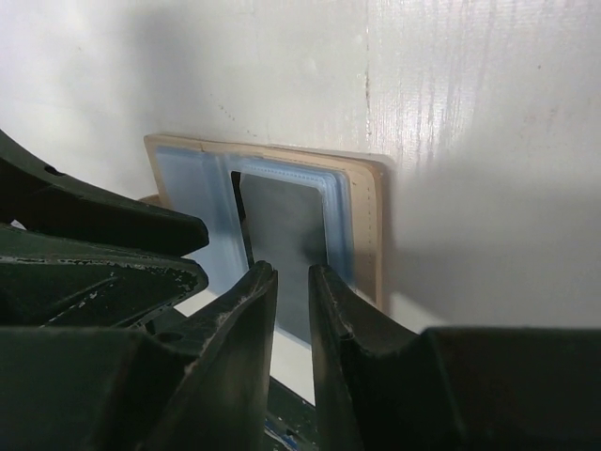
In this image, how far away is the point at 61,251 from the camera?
0.465ft

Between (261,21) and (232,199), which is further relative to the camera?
(232,199)

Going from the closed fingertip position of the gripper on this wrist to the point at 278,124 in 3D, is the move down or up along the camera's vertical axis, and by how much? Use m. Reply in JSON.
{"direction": "up", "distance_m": 0.059}

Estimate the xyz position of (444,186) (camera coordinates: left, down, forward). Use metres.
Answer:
(-0.046, -0.011, 0.115)

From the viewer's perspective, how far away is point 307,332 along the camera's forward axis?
0.609 ft

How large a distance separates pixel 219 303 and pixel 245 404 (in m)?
0.031

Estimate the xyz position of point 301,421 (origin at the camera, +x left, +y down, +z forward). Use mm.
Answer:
(-3, 135, 250)

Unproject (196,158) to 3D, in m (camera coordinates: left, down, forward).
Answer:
(0.053, -0.034, 0.194)

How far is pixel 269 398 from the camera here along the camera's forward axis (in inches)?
10.55

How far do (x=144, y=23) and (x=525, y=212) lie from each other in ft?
0.618

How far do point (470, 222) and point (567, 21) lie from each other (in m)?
0.056

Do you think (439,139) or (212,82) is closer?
(439,139)

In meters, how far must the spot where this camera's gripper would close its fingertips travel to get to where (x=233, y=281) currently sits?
0.078

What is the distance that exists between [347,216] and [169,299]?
3.40 inches

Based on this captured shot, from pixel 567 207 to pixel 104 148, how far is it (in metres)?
0.290

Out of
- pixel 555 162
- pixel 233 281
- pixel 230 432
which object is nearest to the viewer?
pixel 230 432

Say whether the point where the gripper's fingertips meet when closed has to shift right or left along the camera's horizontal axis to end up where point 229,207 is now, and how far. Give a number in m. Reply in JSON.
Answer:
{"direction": "left", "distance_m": 0.033}

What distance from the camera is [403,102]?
0.113 meters

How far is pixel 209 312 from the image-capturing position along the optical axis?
0.089 meters

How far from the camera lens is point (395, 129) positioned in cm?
11.8

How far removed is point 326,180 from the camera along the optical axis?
0.142 metres

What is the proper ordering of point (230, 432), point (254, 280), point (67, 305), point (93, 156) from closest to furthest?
point (230, 432) → point (254, 280) → point (67, 305) → point (93, 156)

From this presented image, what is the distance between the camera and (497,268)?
0.114 meters

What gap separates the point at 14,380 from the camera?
3.0cm

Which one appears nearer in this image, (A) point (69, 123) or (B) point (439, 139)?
(B) point (439, 139)

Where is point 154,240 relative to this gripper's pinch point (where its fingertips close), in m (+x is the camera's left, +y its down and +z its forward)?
(0.072, -0.010, 0.042)

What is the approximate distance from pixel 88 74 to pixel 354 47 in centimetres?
21.0
